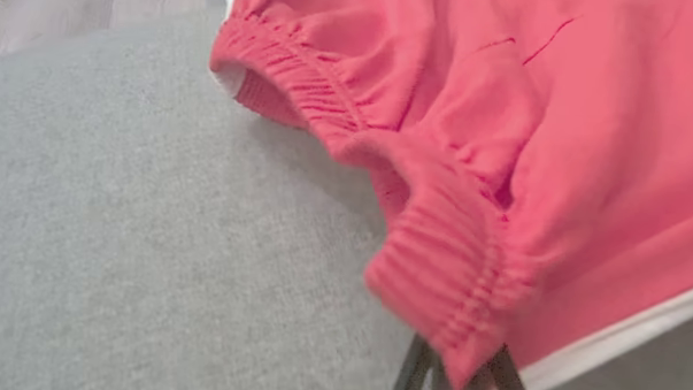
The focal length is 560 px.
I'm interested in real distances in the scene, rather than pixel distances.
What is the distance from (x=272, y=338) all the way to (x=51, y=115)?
0.186 m

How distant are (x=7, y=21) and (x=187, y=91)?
130.0cm

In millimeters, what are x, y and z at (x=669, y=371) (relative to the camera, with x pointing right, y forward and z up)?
(86, 135, -47)

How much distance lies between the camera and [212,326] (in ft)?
0.578

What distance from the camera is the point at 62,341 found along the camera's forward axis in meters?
0.184

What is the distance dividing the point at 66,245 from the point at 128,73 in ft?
0.409

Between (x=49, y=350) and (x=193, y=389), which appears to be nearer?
(x=193, y=389)

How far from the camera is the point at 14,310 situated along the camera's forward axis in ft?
0.654

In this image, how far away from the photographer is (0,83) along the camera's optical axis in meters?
0.341

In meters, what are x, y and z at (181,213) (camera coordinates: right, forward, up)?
(-0.058, 0.217, -0.008)

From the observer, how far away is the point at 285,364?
16.1 cm

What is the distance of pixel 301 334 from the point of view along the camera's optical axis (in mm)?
167

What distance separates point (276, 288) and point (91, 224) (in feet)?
0.270

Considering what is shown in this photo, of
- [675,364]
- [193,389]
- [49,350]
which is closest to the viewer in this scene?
[675,364]

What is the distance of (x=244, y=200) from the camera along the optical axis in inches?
8.47

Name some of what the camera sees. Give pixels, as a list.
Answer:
- elastic waistband (444, 272)

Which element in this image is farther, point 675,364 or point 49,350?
point 49,350

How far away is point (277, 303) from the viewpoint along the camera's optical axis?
17.7cm
